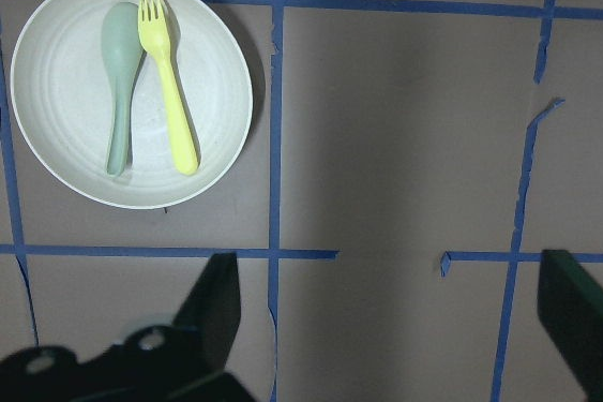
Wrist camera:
Q: depth from camera for the plate seen at x=58, y=77
A: roughly 43.2 cm
Q: In which lateral direction, left or right, does the fork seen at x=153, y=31 sit relative to the gripper?
A: left
Q: lateral offset of the plate seen at x=58, y=77 from the gripper fingers?
A: left: 27.1 cm
Q: Estimate how far the spoon sits to the left or right of the gripper tips.
A: left: 20.8 cm
Q: Would the spoon remain out ahead of the end effector after it moves 10 cm forward? (yes/no)
A: yes
Q: In the direction the gripper is pointing, how far off is the fork?
A: roughly 26.8 cm
